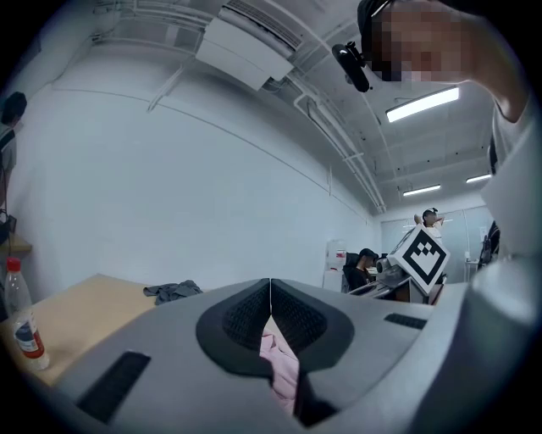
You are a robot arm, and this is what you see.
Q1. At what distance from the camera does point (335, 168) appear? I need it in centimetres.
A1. 261.0 centimetres.

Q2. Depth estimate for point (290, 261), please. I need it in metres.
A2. 1.400 metres.

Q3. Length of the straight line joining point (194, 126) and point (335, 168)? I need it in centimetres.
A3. 276.4 centimetres.

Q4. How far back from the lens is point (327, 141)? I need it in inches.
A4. 96.6 inches.

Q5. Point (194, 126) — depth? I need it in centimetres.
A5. 91.6 centimetres.

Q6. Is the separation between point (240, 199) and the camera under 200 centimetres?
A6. Yes.

